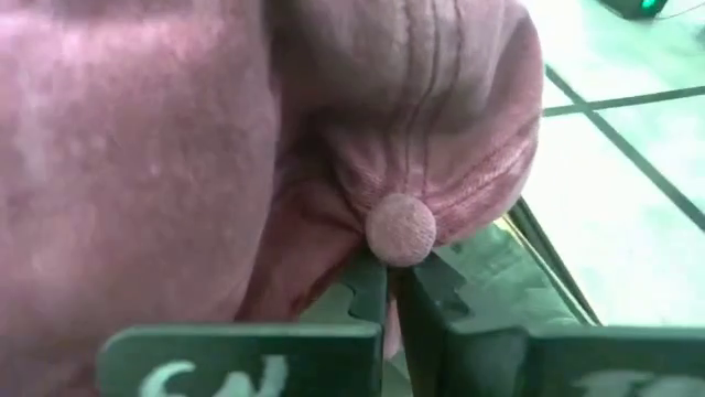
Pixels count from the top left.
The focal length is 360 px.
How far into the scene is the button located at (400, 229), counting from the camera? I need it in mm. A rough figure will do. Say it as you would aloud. eighty-seven millimetres
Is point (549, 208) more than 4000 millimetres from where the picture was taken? nope
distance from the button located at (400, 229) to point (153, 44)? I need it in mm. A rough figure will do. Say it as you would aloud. sixty-seven millimetres
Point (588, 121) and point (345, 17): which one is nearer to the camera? point (345, 17)
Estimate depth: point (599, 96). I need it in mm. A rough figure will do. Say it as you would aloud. one thousand nine hundred seventy-three millimetres
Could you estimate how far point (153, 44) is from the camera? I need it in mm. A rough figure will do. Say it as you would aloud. seventy-three millimetres
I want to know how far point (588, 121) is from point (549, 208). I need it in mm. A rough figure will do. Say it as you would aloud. six hundred eighty-seven millimetres
